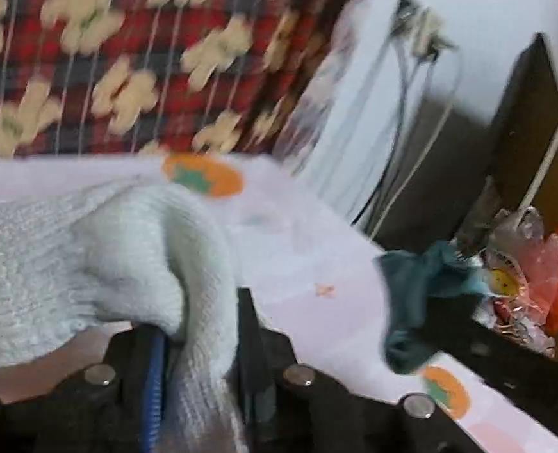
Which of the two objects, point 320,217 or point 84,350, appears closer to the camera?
point 84,350

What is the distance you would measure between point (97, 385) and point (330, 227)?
1.170 feet

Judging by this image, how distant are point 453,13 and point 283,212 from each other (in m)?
0.589

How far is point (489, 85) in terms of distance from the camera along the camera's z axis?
0.922 m

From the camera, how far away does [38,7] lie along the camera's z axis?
23.0cm

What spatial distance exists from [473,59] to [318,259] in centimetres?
73.8

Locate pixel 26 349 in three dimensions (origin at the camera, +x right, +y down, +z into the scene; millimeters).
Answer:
(-68, 36, 89)

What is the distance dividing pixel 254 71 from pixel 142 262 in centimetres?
37.5

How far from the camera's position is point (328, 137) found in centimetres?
60.9

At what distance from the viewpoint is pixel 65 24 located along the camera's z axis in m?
0.257

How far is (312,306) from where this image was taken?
295 mm

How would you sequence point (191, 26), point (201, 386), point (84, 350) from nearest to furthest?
1. point (201, 386)
2. point (84, 350)
3. point (191, 26)

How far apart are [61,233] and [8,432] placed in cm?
5.6

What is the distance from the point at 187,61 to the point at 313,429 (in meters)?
0.374

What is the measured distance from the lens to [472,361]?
0.134 m

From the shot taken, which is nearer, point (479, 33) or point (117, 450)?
point (117, 450)

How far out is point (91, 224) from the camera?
0.094 m

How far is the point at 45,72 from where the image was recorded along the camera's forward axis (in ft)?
0.893

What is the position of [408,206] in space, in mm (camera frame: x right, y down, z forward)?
(324, -44, 940)

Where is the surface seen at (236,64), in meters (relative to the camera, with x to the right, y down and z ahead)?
(-0.042, -0.177, 0.402)

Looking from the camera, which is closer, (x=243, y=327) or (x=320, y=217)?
(x=243, y=327)

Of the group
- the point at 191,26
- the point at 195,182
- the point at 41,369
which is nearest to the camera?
the point at 41,369

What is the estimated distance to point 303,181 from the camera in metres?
0.633
